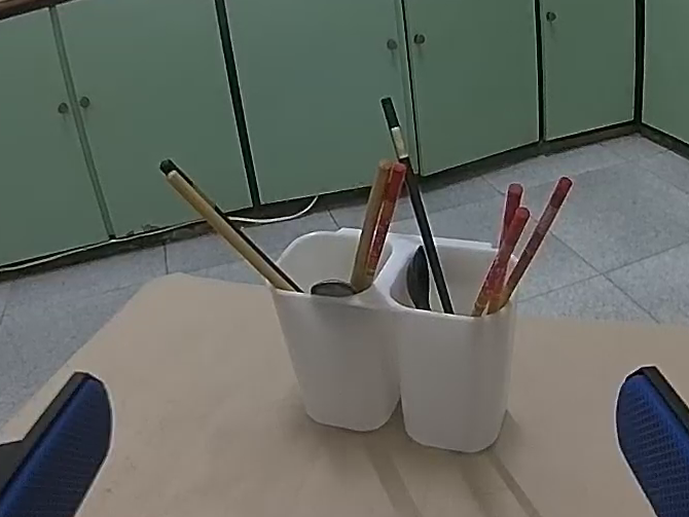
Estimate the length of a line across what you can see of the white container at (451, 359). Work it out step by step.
Physical span ≈ 6.8 cm
Opposite edges: (397, 351), (513, 338)
Apparent span = √((513 − 397)² + (351 − 338)²) = 117 px
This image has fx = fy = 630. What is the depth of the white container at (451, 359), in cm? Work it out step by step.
Depth = focal length × physical span / apparent span = 630 × 6.8 / 117 = 36.6 cm
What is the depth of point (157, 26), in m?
1.536
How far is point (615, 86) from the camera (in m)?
2.054
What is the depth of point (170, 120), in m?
1.642
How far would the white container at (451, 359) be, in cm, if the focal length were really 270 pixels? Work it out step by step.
Depth = focal length × physical span / apparent span = 270 × 6.8 / 117 = 15.7 cm
